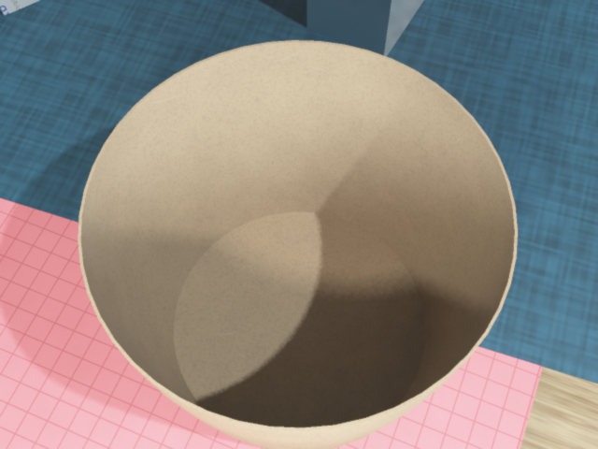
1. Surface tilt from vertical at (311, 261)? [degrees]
Around 90 degrees
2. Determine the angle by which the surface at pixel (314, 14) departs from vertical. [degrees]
Around 0 degrees
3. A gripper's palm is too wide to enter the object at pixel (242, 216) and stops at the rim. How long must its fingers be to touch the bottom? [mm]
Around 118 mm
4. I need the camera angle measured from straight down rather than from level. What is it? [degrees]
Around 27 degrees
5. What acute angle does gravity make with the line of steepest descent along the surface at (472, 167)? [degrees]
Around 6 degrees
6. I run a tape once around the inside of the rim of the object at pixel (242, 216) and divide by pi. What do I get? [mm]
Around 157 mm
